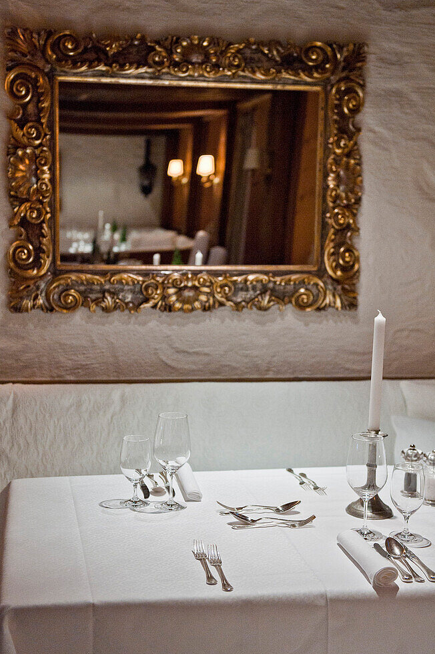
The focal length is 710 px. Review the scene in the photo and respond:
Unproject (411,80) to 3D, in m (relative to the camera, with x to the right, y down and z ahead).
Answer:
(0.71, -0.90, 2.59)

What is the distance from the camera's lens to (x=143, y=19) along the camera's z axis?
239cm

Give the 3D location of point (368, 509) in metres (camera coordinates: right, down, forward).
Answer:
(0.34, 0.42, 1.63)

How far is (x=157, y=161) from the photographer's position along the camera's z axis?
2463 millimetres

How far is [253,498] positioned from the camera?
1.74 m

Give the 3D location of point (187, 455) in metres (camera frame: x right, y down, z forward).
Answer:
(-0.07, 0.30, 1.66)

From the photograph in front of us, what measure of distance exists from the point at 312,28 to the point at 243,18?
249mm

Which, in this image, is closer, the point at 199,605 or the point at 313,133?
the point at 199,605

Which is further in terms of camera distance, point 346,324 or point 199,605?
point 346,324

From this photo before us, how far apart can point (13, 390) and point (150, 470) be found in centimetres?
54

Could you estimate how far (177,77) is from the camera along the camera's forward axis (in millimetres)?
2427

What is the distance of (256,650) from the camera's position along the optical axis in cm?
124

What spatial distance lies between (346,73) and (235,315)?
950 mm

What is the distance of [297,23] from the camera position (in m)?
2.49

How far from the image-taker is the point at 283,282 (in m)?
2.58

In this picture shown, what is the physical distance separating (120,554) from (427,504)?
769 mm

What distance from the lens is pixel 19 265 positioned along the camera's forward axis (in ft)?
7.87

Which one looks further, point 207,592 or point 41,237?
point 41,237

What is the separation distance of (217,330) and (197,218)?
406mm

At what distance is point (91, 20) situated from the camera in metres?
2.36

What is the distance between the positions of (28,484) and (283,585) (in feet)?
2.68
